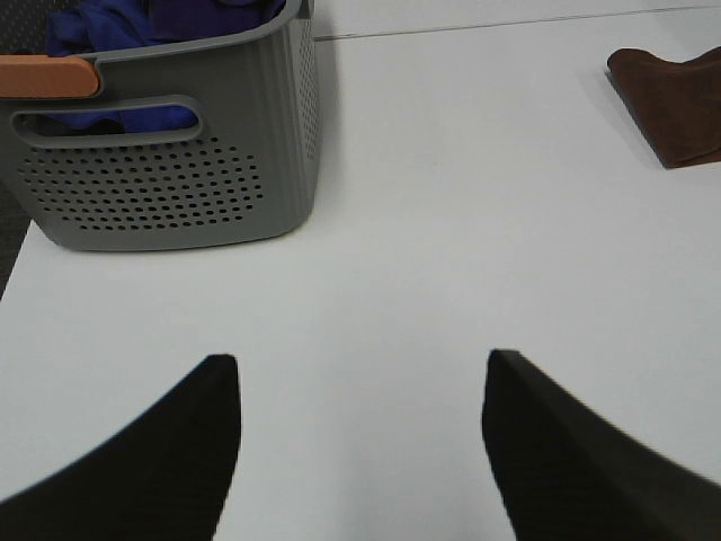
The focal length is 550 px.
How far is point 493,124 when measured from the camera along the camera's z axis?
573 mm

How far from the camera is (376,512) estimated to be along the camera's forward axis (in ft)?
1.109

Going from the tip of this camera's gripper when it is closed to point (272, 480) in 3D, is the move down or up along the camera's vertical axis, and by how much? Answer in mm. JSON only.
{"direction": "down", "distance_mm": 116}

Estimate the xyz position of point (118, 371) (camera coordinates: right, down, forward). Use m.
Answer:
(-0.175, 0.091, 0.408)

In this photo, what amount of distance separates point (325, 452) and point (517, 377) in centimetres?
28.7

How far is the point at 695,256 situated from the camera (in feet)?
1.481

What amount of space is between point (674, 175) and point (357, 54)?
1.209 ft

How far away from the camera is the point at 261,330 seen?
425mm

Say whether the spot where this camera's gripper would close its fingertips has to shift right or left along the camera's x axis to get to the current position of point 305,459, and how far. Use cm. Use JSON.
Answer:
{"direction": "left", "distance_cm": 3.4}

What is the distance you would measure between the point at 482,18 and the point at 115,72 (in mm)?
524

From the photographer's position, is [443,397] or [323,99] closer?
[443,397]

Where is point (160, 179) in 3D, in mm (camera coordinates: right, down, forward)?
(-144, -48, 408)

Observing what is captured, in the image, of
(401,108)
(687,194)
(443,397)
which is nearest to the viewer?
(443,397)

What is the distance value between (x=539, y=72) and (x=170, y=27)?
0.392m

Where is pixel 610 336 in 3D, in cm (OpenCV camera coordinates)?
(18.3, 6.6, 40.8)

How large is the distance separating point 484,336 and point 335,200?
188mm

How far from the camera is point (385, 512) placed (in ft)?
1.108

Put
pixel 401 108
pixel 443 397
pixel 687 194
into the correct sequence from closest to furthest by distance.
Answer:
pixel 443 397, pixel 687 194, pixel 401 108

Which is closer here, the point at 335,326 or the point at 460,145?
the point at 335,326

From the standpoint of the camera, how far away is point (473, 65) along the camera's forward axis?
643 mm

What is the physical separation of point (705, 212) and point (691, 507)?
49.5 centimetres

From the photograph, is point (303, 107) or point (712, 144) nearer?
point (303, 107)

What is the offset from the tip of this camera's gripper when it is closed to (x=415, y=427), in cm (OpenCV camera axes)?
(3.8, 8.9, 25.0)

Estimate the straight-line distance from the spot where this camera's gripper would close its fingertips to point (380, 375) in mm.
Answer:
282

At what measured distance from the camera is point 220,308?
44.1 cm

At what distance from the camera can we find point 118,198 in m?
0.421

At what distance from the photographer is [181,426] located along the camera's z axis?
3.42 inches
